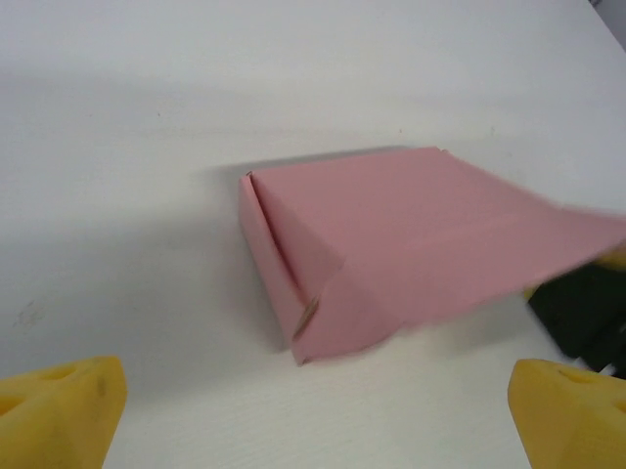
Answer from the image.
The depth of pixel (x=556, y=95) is 17.2 inches.
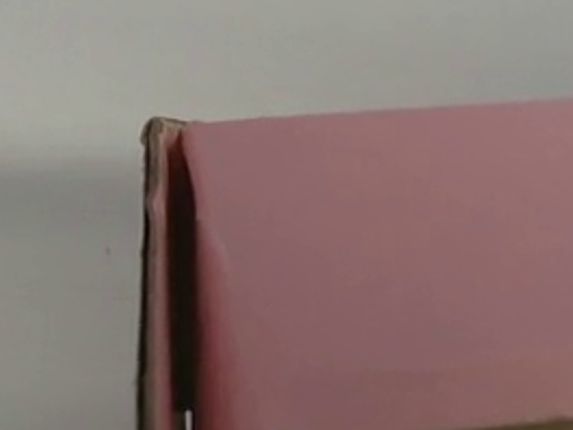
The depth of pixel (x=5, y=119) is 12.8 inches.
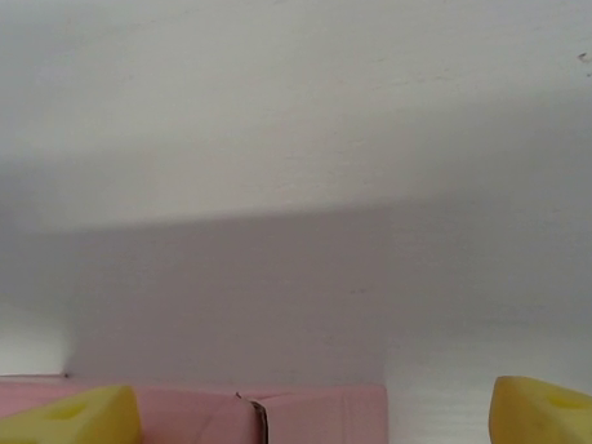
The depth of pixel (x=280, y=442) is 3.8 inches.
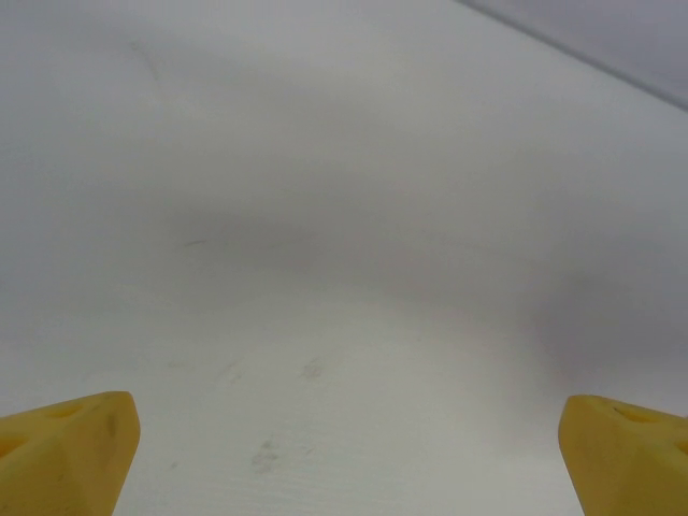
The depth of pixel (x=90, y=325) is 8.4 inches.
